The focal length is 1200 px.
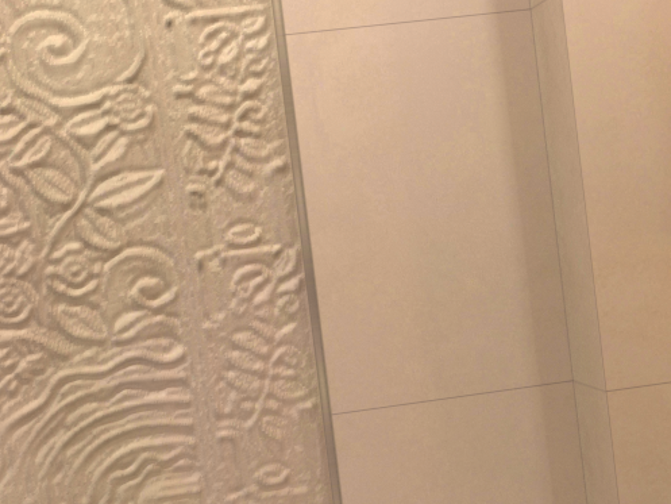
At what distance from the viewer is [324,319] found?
201cm

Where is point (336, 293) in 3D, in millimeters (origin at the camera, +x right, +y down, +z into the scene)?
(2, 71, 2013)

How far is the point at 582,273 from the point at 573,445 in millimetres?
317

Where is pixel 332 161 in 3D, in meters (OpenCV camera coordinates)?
(0.00, -0.15, 2.01)

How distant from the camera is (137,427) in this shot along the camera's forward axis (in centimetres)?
199

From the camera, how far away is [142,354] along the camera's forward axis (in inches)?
78.3

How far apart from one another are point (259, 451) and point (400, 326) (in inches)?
12.6

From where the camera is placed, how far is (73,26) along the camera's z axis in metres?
1.97

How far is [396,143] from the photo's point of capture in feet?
6.64

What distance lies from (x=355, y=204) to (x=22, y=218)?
0.55 meters

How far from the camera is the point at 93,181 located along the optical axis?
6.48ft

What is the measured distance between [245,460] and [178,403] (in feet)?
0.49

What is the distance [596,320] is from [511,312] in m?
0.17

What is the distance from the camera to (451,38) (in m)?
2.04

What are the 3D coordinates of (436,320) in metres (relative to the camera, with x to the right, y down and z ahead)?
(0.17, 0.12, 2.04)

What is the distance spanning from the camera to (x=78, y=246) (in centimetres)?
198

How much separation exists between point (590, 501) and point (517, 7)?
85cm

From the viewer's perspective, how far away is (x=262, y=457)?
202 cm
